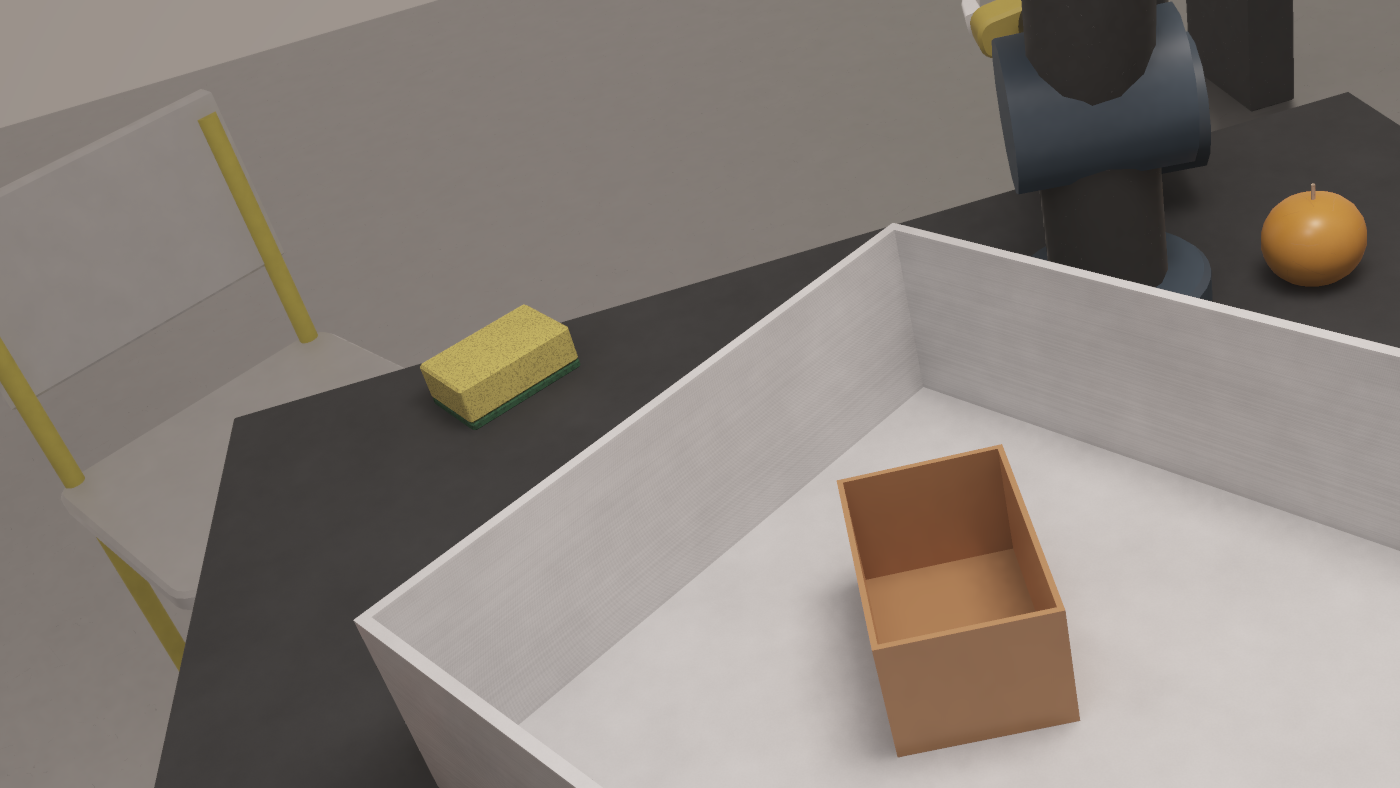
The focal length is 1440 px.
Question: What is the Euclidean distance between the bin seen at x=952, y=576 and the surface at x=929, y=600 in centimetres?
Answer: 2.1 centimeters.

Question: What's the camera depth reading for the sponge seen at x=500, y=366 in centimetres?
Answer: 101.6 centimeters.

Question: How far is the surface at x=155, y=523 to the sponge seen at x=500, y=366 in centimetres?
Answer: 97.6 centimeters.

Question: The surface at x=655, y=178 vs the surface at x=929, y=600, which is nearer the lens?
Answer: The surface at x=929, y=600.

Question: closest to cam between the surface at x=155, y=523 and the surface at x=654, y=665?
Answer: The surface at x=654, y=665.

Question: Which one is closer to the lens, the bin seen at x=952, y=576 or the surface at x=1229, y=297, in this image?
Answer: The bin seen at x=952, y=576.

Question: Give me the range from the camera to the surface at x=719, y=696. Measure in centimetres.
Answer: 74.8 centimeters.

